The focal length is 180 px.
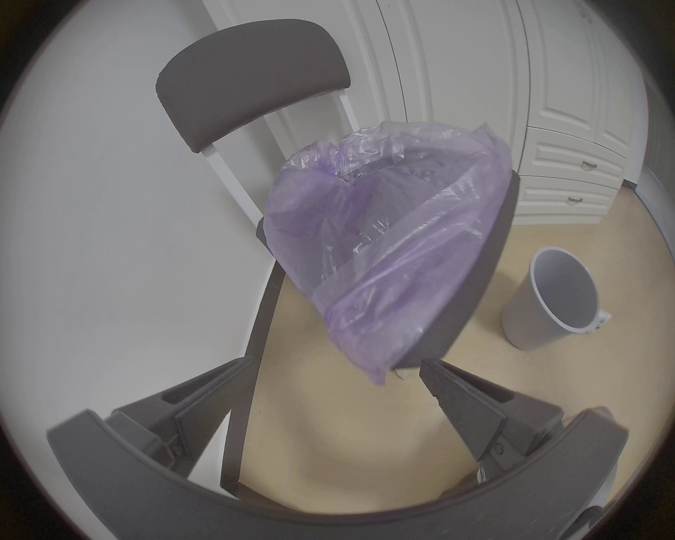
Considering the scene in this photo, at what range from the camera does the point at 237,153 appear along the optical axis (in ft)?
1.82

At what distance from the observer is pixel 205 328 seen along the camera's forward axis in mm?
466

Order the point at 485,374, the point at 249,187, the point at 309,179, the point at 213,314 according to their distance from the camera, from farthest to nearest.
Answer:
1. the point at 249,187
2. the point at 213,314
3. the point at 485,374
4. the point at 309,179

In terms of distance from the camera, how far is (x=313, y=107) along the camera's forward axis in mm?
394

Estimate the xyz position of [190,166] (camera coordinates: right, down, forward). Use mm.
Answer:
(-439, -310, 406)

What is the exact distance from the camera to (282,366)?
59.8 cm

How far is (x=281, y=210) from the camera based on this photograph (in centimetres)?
18.6

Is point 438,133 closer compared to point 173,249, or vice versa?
point 438,133

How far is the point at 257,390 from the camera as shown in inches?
22.20

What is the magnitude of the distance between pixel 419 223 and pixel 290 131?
548 millimetres

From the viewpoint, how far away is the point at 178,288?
39.8cm

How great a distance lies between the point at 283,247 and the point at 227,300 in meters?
0.52

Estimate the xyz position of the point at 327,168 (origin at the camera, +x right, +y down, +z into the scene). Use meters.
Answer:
(-0.014, -0.149, 0.247)

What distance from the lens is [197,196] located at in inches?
17.59

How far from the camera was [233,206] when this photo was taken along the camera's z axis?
22.93 inches

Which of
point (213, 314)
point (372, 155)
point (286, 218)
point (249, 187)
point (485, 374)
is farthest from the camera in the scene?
point (249, 187)

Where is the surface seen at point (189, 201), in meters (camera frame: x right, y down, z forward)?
(-0.432, -0.201, 0.423)

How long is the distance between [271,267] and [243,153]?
47.9 cm

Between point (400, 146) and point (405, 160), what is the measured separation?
35 mm

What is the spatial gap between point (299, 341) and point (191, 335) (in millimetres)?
363

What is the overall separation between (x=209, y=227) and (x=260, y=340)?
0.46 m

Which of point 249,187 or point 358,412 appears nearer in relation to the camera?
point 358,412

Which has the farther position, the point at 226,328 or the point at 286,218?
the point at 226,328
